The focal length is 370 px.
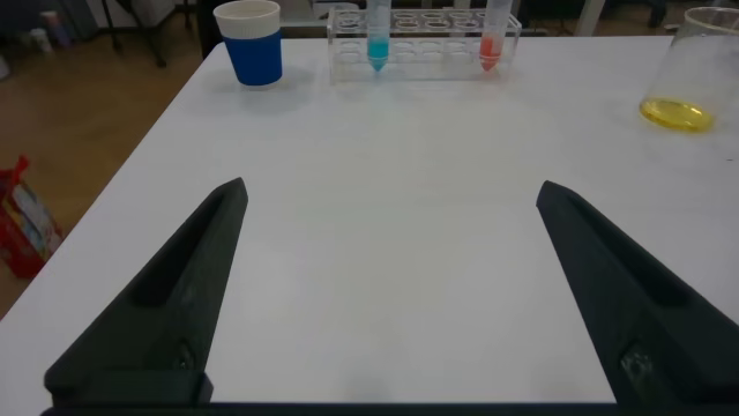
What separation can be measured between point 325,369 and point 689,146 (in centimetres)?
43.4

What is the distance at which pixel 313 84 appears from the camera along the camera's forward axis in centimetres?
49.3

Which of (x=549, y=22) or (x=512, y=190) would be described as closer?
(x=512, y=190)

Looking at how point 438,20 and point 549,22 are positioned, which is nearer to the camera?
point 438,20

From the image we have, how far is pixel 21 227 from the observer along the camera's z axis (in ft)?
3.36

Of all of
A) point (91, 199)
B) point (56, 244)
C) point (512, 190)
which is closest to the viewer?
point (512, 190)

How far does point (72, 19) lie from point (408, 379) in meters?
3.37

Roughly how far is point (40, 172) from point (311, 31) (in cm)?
139.9

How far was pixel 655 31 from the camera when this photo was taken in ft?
8.76

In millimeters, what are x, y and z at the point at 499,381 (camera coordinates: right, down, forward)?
(80, 103, 218)

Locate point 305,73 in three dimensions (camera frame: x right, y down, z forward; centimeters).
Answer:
(-8.0, -18.5, 51.7)

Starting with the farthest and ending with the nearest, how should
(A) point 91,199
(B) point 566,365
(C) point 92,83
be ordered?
(C) point 92,83 → (A) point 91,199 → (B) point 566,365

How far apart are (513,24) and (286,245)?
0.39m

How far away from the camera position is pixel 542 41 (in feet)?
1.99

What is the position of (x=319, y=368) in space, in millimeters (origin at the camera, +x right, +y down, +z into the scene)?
(-26, 97, 224)

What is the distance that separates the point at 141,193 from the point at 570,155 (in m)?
0.42

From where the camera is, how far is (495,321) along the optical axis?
0.806 feet

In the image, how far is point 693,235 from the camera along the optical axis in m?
0.30

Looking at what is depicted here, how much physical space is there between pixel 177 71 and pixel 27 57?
110.9 centimetres

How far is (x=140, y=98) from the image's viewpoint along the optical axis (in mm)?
2000

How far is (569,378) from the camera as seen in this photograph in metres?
0.22

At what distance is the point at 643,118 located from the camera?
429mm

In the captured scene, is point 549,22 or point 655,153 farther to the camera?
point 549,22
